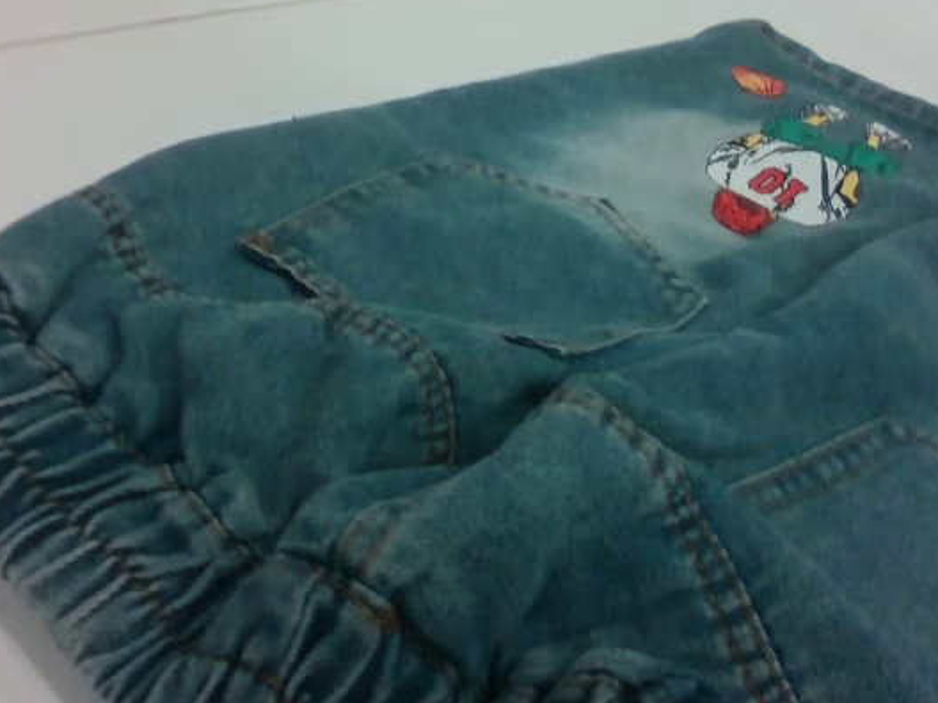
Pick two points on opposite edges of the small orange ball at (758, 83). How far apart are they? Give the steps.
Physical size: about 2.6 cm
Opposite edges: (732, 74), (784, 92)
Size in pixels = sqrt((784 - 732)^2 + (92 - 74)^2) = 55 px
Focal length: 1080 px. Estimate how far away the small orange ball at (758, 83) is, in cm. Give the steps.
Distance from the camera = focal length * physical size / size in pixels = 1080 * 2.6 / 55 = 51.1 cm
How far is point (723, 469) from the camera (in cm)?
29.9
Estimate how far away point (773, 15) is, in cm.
63.6
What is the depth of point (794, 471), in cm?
30.7
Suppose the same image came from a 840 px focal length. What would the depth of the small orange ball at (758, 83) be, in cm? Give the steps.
Distance from the camera = focal length * physical size / size in pixels = 840 * 2.6 / 55 = 39.7 cm
